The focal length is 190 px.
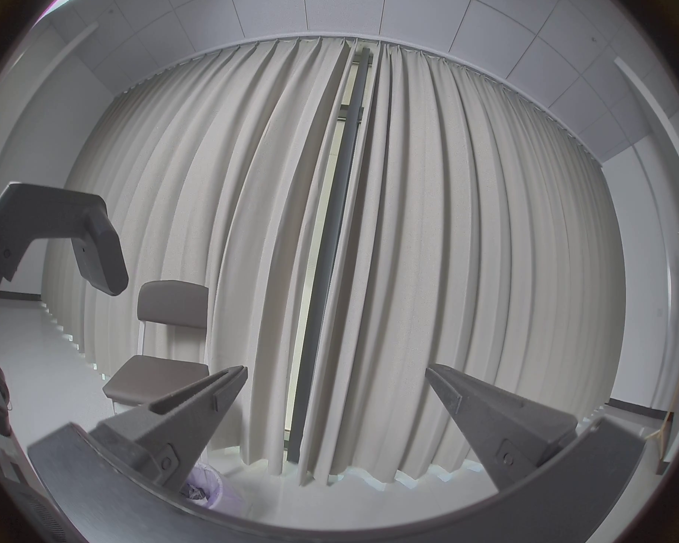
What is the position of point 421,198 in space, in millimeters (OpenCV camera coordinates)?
(355, -317, 773)

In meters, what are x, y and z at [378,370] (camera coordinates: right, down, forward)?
(0.163, 0.404, 0.729)

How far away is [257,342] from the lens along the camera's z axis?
66.2 centimetres

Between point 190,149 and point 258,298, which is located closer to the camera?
point 258,298

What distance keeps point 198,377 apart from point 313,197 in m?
0.859

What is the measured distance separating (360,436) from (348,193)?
1.067 meters

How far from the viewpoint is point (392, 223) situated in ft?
2.471

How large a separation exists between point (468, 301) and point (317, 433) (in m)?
0.831

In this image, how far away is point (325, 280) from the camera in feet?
2.679

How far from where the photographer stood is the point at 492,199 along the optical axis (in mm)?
765

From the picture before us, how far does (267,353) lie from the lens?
688 millimetres

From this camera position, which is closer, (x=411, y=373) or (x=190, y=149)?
(x=411, y=373)

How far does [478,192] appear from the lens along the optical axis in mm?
787

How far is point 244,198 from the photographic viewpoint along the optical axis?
74.2 centimetres

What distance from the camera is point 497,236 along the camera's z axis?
29.21 inches

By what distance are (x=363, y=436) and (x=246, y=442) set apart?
52.5 centimetres

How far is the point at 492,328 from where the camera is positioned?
0.696 metres

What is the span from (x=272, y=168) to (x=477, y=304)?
111.3cm

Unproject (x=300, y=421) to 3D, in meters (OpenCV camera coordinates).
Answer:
(-0.176, 0.690, 0.738)

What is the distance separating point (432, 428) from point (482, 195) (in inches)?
43.66
